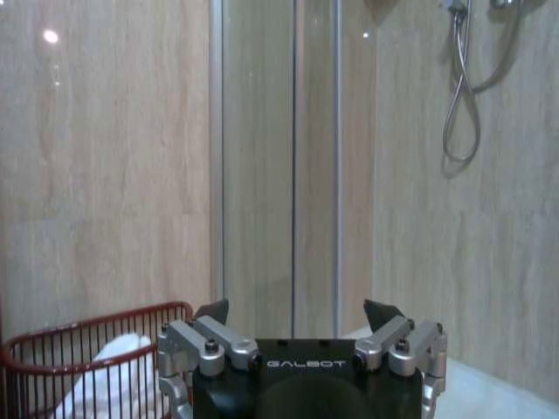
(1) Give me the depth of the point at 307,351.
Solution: 0.142 metres
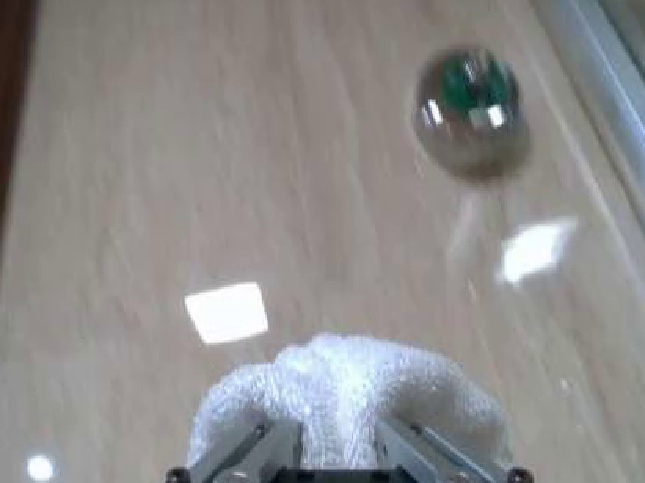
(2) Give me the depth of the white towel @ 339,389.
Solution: 0.172 metres
